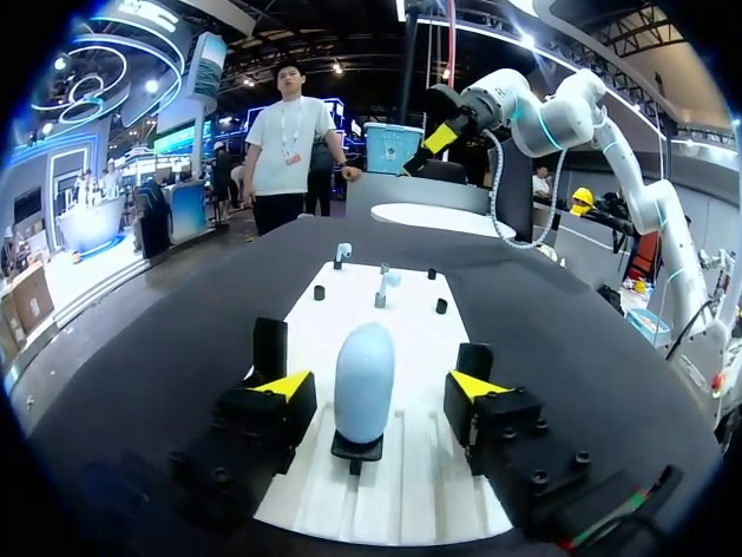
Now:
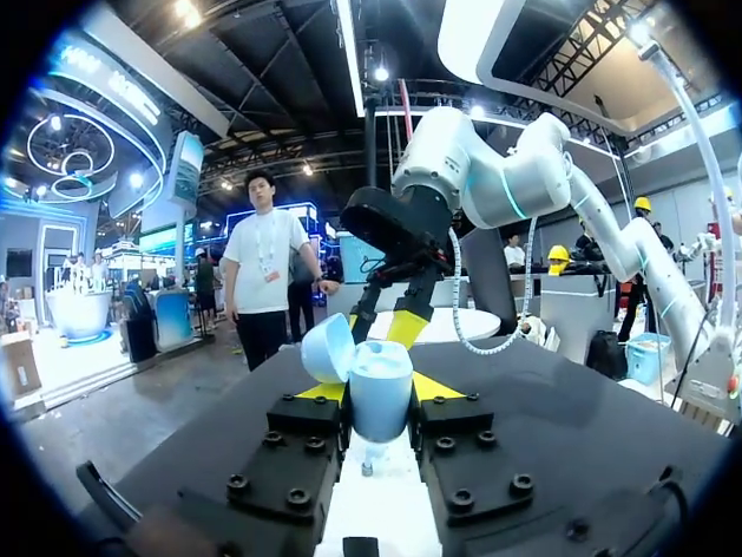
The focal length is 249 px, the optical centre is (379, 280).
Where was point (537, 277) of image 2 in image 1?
[558, 213]
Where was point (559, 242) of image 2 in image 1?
[586, 186]
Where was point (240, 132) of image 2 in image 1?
[266, 32]
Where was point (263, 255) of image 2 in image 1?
[286, 139]
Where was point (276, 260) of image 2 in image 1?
[299, 144]
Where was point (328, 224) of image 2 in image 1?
[354, 122]
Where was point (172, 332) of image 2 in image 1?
[187, 223]
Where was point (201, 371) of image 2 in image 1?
[213, 259]
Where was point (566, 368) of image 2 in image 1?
[574, 282]
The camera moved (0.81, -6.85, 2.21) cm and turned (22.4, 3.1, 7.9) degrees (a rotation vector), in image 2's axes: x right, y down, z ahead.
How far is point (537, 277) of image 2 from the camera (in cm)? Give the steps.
Same point in image 1: (558, 213)
Lens distortion: too large to triangulate
Estimated depth ≈ 230.9 cm
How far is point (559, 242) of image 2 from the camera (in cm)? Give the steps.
Same point in image 1: (586, 186)
Lens distortion: too large to triangulate
Estimated depth ≈ 467.4 cm
